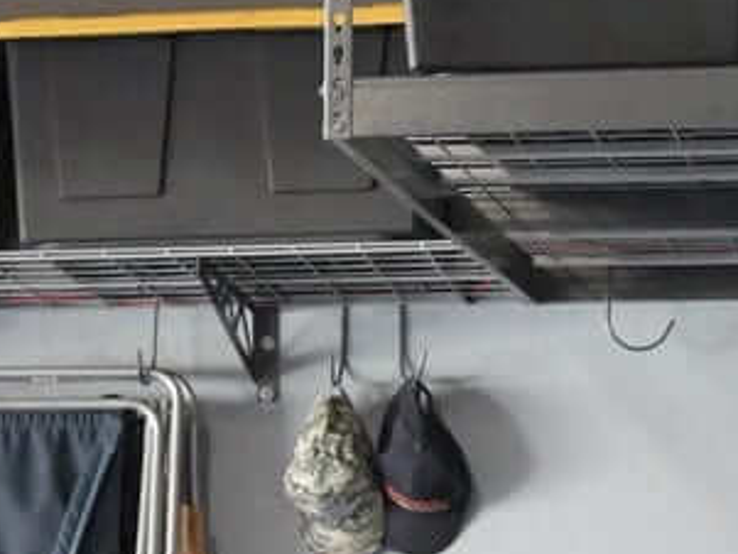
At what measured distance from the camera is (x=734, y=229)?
2.87m

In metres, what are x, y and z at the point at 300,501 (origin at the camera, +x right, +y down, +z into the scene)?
(-0.10, 0.33, 3.40)

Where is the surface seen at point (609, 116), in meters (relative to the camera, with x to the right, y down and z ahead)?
(0.23, -0.16, 2.21)

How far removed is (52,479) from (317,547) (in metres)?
0.41

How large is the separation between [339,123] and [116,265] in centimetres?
105

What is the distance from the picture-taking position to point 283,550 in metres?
3.51

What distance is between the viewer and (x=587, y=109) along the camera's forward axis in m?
2.22

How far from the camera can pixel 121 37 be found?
311 centimetres

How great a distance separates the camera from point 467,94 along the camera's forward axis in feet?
7.32

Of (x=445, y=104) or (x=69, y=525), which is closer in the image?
(x=445, y=104)

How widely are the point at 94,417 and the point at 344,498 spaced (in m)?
0.40

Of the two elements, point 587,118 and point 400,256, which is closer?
point 587,118

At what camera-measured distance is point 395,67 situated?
9.73 feet

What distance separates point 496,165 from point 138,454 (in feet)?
3.75

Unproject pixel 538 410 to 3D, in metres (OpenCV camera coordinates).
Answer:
(0.26, 0.20, 3.46)

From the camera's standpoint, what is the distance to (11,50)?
3.14 meters

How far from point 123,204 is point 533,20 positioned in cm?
102

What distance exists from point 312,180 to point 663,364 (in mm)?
692

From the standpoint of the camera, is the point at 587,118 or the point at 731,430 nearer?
the point at 587,118

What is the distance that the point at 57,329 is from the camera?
3621 mm

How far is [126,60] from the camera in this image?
311 centimetres
